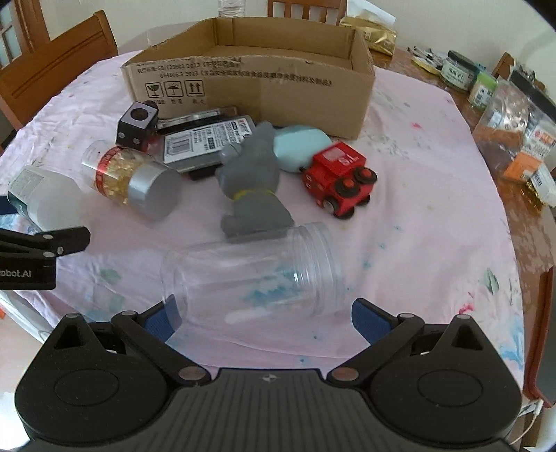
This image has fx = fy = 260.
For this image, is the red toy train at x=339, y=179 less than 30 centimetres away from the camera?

Yes.

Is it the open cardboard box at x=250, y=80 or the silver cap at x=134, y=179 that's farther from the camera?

The open cardboard box sits farther back.

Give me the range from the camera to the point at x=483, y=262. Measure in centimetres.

It's roughly 17.3 centimetres from the lens.

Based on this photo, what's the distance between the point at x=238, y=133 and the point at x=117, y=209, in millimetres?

Best guess: 122 millimetres.

